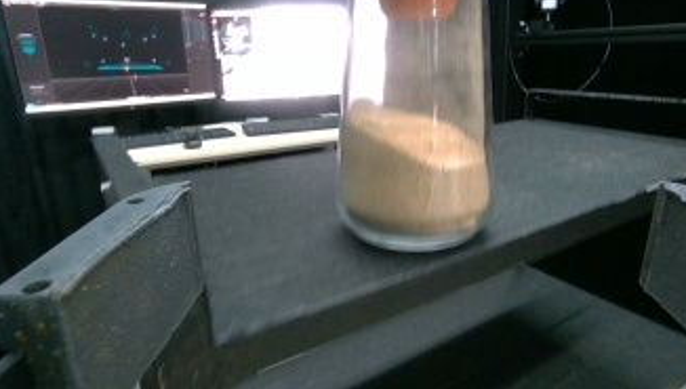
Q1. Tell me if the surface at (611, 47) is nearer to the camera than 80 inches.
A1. yes

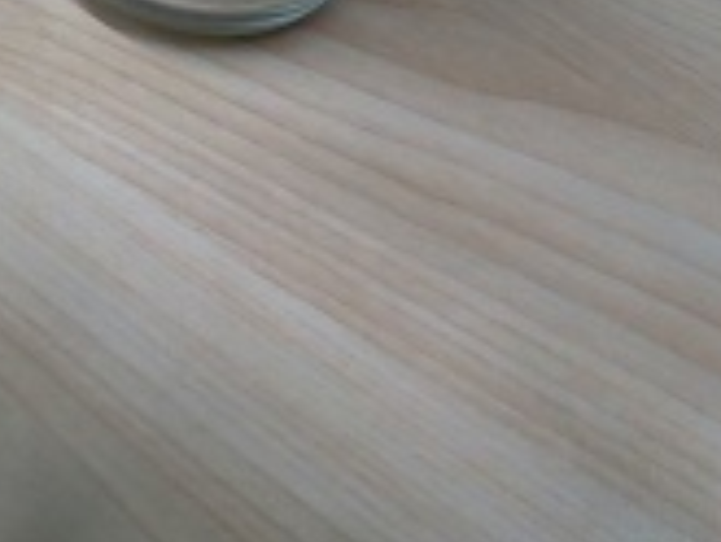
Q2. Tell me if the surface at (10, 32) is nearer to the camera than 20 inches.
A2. yes

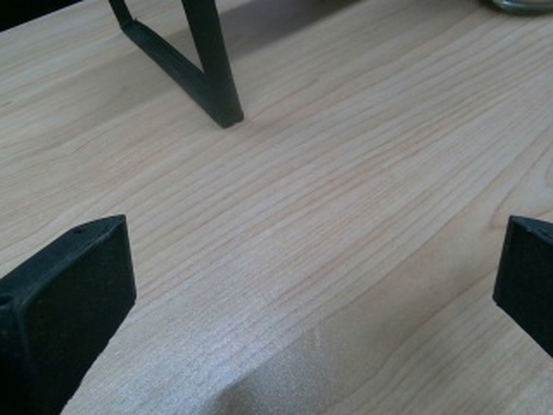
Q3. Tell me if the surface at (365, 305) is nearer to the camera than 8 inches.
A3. yes

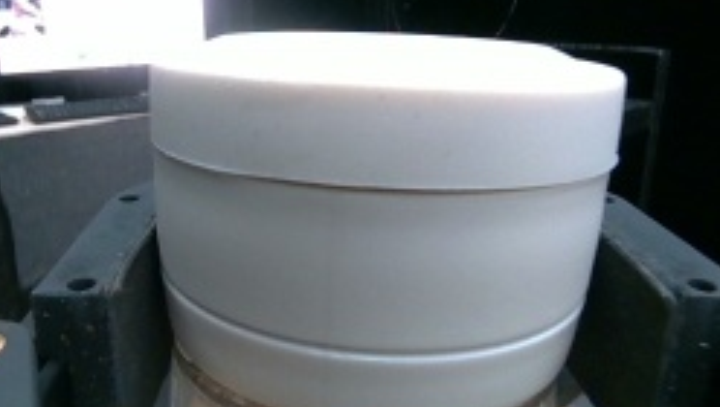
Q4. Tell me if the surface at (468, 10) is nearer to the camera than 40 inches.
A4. no

